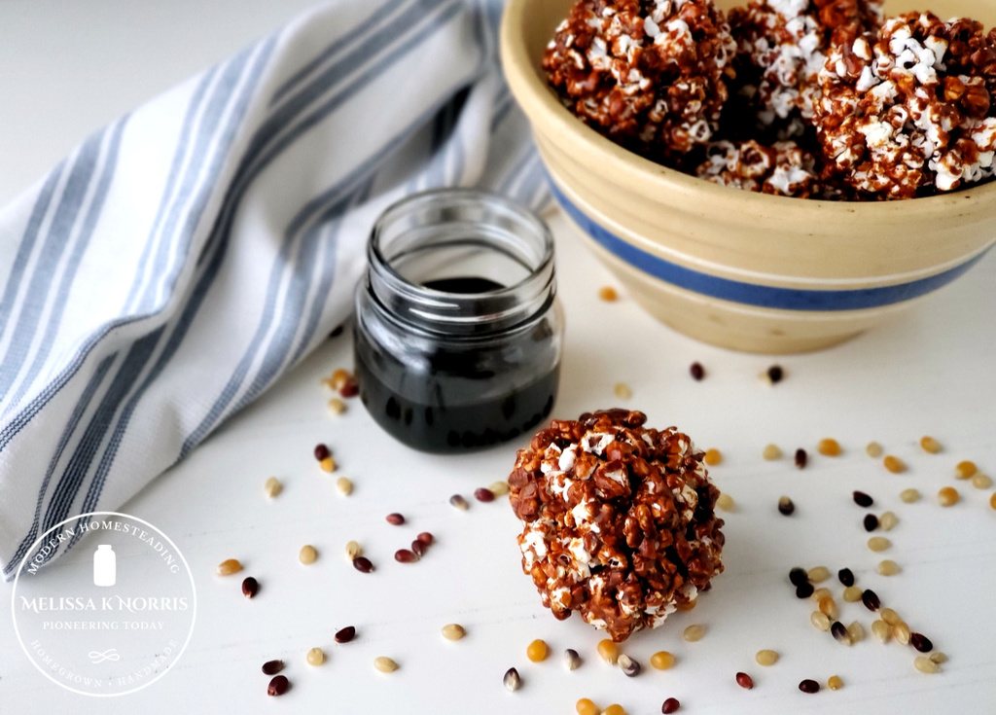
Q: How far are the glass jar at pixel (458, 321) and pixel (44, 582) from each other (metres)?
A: 0.155 m
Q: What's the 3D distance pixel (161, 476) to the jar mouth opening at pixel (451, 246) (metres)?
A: 0.136 m
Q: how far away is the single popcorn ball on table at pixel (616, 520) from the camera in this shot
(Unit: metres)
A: 0.501 m
